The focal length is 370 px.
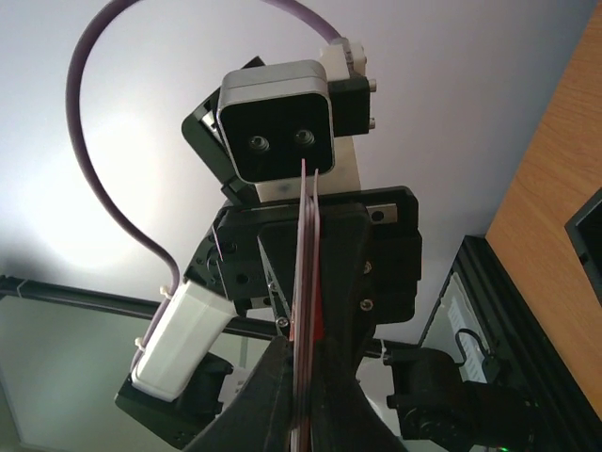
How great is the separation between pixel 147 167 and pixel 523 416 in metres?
0.61

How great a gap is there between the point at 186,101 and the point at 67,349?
2.938ft

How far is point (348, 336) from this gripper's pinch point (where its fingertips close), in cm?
3.5

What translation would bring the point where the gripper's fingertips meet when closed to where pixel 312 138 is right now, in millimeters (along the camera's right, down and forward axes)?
(3, -66, 50)

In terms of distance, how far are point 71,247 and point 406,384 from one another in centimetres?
68.5

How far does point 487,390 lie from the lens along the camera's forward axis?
1.257 ft

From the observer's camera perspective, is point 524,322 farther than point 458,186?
No

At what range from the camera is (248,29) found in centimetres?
49.6

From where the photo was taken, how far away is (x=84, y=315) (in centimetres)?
96.2

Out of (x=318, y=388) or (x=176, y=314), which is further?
(x=176, y=314)

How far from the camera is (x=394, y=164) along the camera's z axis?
58.9cm

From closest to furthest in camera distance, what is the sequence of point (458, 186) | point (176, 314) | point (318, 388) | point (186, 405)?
point (318, 388), point (176, 314), point (186, 405), point (458, 186)

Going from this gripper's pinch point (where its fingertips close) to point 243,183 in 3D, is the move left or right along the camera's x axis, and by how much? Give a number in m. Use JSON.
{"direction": "left", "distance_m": 0.042}

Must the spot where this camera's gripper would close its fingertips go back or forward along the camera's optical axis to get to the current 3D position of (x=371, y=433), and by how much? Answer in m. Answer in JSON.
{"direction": "back", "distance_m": 0.044}

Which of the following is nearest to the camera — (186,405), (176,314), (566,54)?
(176,314)

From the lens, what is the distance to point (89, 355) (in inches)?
41.23

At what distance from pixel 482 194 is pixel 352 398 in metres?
0.61

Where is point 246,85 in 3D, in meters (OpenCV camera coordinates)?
(-0.020, -0.052, 0.137)

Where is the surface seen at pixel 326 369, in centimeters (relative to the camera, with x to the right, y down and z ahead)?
(0.5, 2.8, 7.1)

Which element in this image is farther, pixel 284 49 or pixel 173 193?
pixel 173 193

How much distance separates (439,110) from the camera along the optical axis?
540 millimetres

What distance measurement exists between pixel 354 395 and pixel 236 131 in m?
0.11

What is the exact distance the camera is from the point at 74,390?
1.16 meters

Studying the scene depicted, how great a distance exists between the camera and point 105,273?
763mm

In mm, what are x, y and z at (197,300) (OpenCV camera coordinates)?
(-87, 65, 310)

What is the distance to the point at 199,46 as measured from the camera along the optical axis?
1.671ft

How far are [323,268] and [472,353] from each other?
1.606 feet
